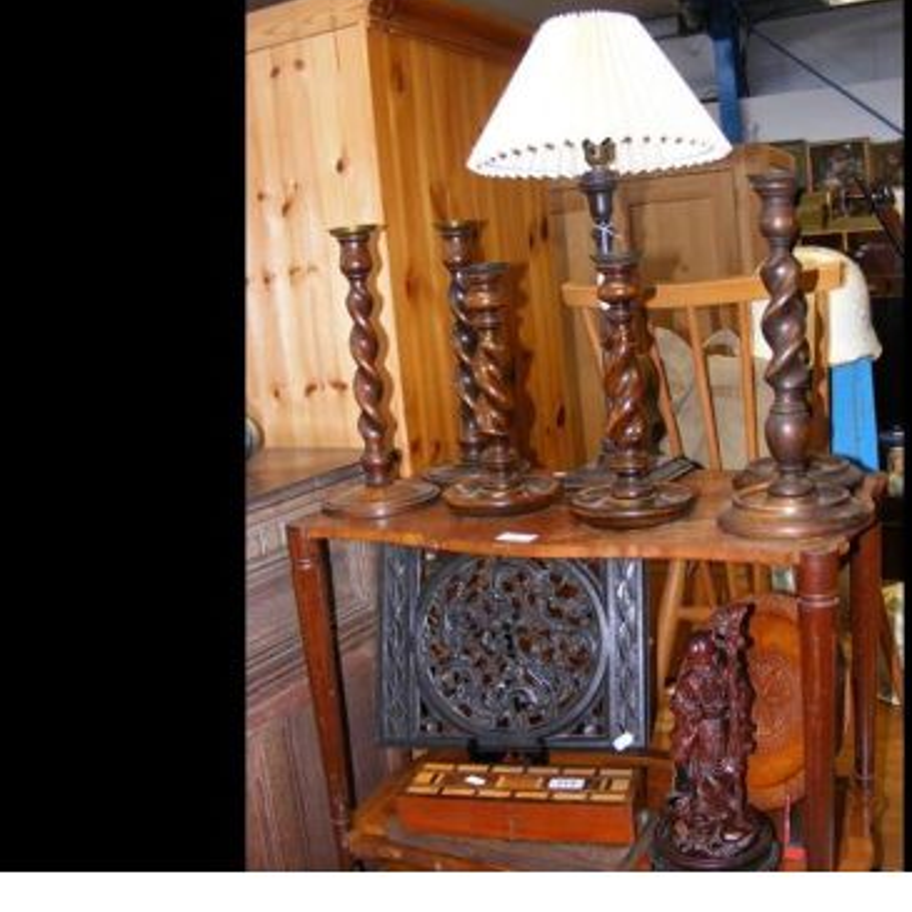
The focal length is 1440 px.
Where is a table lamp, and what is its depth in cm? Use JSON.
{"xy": [603, 141], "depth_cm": 143.7}
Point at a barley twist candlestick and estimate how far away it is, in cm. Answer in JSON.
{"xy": [790, 398], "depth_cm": 134.7}
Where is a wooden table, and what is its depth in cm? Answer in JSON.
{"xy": [618, 548], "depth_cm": 136.2}
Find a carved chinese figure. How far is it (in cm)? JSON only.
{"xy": [713, 758], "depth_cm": 143.0}
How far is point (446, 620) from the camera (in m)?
1.56
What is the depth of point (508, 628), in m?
1.54
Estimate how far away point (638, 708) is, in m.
1.48
